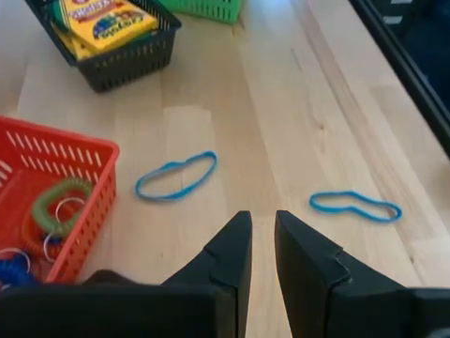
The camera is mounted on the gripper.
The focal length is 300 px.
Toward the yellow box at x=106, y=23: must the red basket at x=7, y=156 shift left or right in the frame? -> Right
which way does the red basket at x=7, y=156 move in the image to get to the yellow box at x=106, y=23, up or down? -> Up
